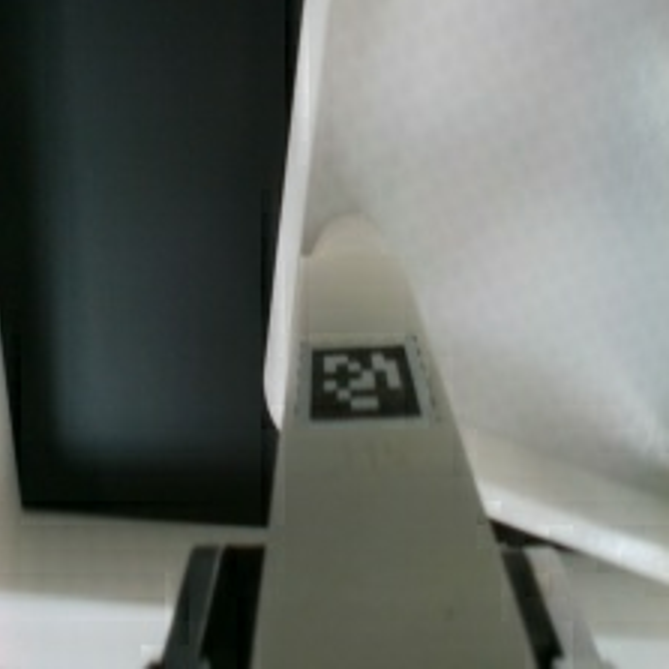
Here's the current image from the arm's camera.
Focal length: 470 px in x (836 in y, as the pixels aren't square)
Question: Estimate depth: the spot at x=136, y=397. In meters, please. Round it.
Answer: Around 0.19 m

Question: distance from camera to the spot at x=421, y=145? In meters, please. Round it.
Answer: Around 0.16 m

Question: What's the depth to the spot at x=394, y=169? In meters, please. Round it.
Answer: Around 0.17 m

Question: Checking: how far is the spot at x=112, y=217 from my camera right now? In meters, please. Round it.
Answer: Around 0.18 m

